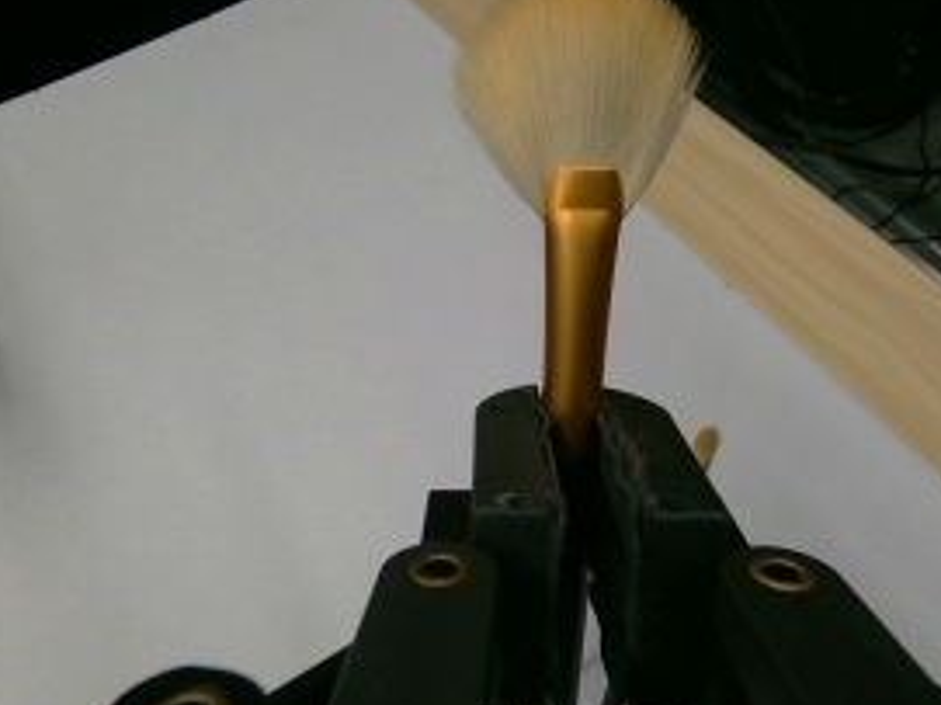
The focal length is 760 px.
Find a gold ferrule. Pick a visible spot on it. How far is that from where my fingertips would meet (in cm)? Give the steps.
Where the fingertips would meet: pixel (548, 436), depth ≈ 11.2 cm
Gold ferrule: pixel (585, 192), depth ≈ 8.6 cm
Ahead = object depth - fingertip depth = 8.6 - 11.2 = -2.6 cm
Right of the fingertips ≈ 0.2 cm
Down from the fingertips ≈ -2.9 cm
Distance = √(ahead² + right² + down²) = √((-2.6)² + 0.2² + (-2.9)²) = 3.9 cm
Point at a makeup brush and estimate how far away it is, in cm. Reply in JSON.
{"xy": [578, 64], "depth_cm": 8.7}
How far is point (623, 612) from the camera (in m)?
0.080
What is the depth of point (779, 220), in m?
0.417
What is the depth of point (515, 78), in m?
0.090
